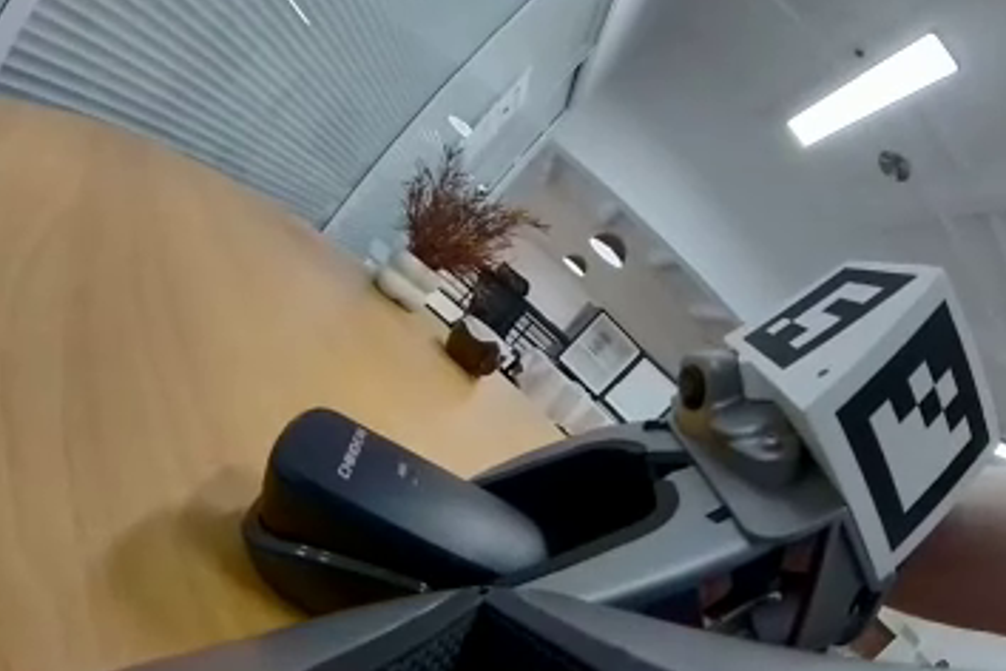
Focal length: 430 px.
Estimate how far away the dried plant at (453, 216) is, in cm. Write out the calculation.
Physical size ≈ 19.2 cm
Edge pixels: (413, 179), (498, 258)
Size in pixels = √((498 − 413)² + (258 − 179)²) = 116 px
Distance from the camera = focal length × physical size / size in pixels = 430 × 19.2 / 116 = 71.2 cm
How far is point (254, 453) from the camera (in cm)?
17.3
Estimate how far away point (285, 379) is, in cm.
24.3
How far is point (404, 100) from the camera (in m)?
1.12
